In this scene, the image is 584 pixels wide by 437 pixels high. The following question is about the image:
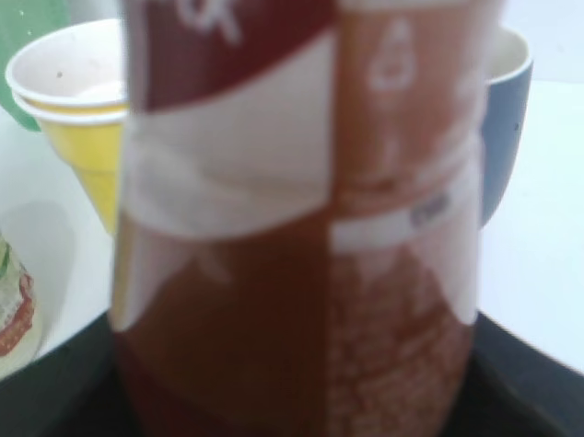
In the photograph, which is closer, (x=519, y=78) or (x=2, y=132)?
(x=519, y=78)

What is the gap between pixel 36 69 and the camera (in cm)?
17.3

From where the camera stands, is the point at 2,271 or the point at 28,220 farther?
the point at 28,220

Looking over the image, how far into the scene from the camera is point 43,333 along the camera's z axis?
0.592ft

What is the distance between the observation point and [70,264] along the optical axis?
20.5cm

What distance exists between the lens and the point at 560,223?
216 mm

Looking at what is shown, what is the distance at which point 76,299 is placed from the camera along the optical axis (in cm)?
19.2

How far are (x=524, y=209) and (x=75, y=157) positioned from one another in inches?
7.97

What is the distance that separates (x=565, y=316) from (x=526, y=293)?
1.6cm

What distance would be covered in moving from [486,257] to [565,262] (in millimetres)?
33

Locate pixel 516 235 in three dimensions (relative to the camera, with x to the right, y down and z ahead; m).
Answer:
(0.104, 0.008, 0.211)

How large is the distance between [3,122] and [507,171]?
0.967 ft

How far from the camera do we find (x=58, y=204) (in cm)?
23.4

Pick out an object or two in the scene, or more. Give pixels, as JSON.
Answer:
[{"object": "bottle", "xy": [301, 227]}]

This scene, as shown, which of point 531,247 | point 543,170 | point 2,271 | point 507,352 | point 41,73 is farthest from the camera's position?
point 543,170

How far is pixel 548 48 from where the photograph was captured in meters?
0.30

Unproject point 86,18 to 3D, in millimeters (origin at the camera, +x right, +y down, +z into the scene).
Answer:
(-161, -156, 352)

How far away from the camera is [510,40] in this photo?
0.18 metres
